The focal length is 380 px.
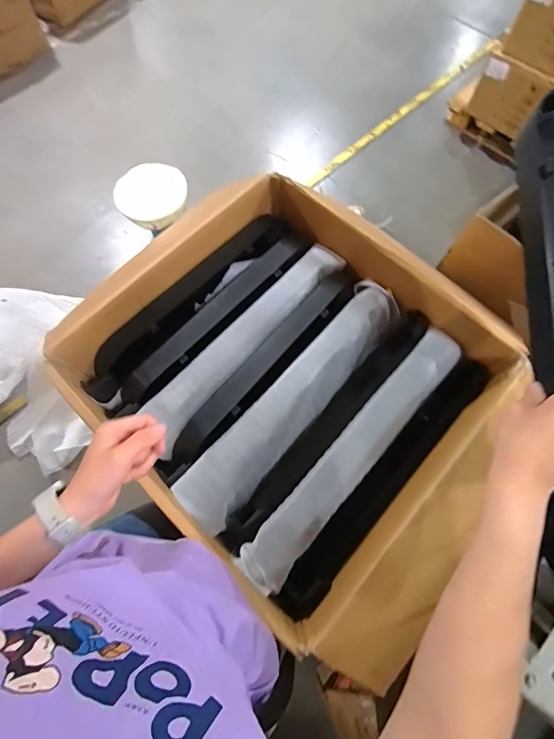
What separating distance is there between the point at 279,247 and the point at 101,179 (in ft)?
4.749

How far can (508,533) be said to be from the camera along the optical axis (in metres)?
0.324

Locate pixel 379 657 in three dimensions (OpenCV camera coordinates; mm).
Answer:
(136, 383, 506)

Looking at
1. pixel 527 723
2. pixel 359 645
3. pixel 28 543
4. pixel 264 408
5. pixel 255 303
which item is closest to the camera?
pixel 28 543

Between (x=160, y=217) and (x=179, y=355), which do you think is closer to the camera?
(x=179, y=355)

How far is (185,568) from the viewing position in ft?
1.347

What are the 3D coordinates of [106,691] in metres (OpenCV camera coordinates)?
(-0.097, 0.183, 0.215)

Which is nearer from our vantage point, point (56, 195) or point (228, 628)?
point (228, 628)

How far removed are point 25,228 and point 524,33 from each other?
2188 millimetres

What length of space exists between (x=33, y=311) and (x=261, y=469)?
1.124 m

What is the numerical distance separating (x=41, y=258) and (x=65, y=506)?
70.94 inches

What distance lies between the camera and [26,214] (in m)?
1.718

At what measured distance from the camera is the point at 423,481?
0.555 m

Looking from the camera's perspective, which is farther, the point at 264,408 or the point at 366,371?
the point at 366,371

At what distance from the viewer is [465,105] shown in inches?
69.48

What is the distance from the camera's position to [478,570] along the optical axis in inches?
12.76

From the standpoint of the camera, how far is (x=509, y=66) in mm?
1502

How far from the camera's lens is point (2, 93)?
2.057 m

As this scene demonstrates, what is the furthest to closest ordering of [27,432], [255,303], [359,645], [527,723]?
[27,432] → [527,723] → [255,303] → [359,645]

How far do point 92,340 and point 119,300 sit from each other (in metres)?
0.080

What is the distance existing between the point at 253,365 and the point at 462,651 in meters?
0.470

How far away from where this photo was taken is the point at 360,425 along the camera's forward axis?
0.617 meters

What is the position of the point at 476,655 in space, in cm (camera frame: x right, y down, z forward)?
(15.2, 21.7, 28.9)
